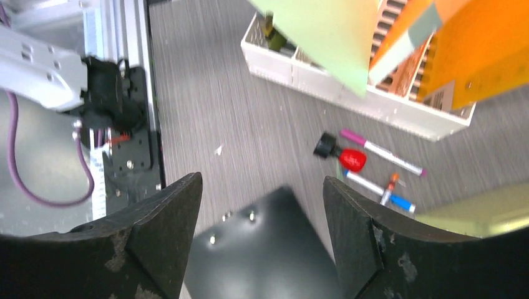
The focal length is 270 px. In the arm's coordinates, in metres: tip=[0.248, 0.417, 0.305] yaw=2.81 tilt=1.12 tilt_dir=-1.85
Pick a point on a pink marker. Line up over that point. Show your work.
Pink marker: at (347, 134)
Where the gripper would land: (281, 202)
Error right in the picture ≈ 0.107 m
Error up in the picture ≈ 0.107 m
Picture right, in the arm's axes = (cos(yaw), sin(yaw)) = (cos(2.81), sin(2.81)) = (-0.946, 0.326)
Picture up, in the arm's axes = (-sin(yaw), cos(yaw)) = (-0.326, -0.946)
Move = error right · picture right + error up · picture up = 0.107 · (-0.946, 0.326) + 0.107 · (-0.326, -0.946) = (-0.136, -0.066) m
New position = tip + move = (0.248, 0.417) + (-0.136, -0.066) = (0.112, 0.351) m
Length of the move = √((-0.136)² + (-0.066)²) = 0.151 m
Lined up already (within 0.02 m)? 0.151 ≥ 0.02, so no
